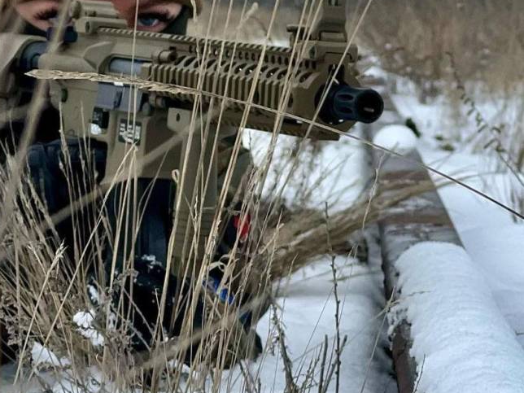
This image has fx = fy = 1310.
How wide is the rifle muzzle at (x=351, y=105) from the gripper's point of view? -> 2.6cm
